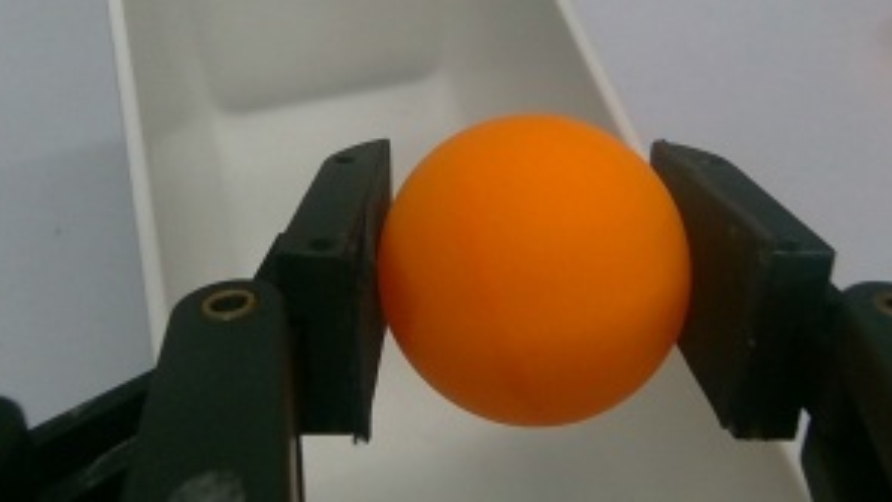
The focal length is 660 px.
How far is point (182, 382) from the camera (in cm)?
6.1
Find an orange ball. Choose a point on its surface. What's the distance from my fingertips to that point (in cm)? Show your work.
Where the fingertips would meet: pixel (512, 199), depth ≈ 11.2 cm
Orange ball: pixel (536, 249), depth ≈ 8.0 cm
Ahead = object depth − fingertip depth = 8.0 − 11.2 = -3.2 cm
Right of the fingertips ≈ 0.0 cm
Down from the fingertips ≈ 0.6 cm
Distance = √(ahead² + right² + down²) = √((-3.2)² + 0.0² + 0.6²) = 3.3 cm
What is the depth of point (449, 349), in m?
0.082
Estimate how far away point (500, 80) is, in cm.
19.9
